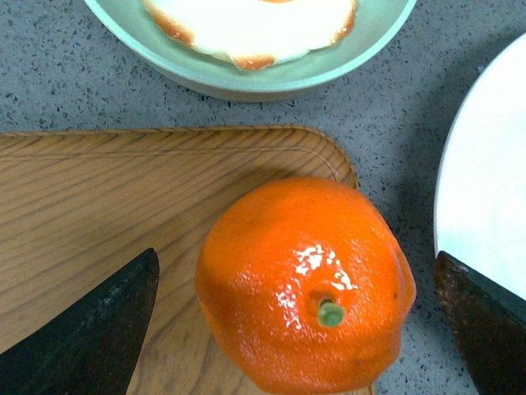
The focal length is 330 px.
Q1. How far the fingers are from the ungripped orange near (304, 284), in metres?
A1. 0.012 m

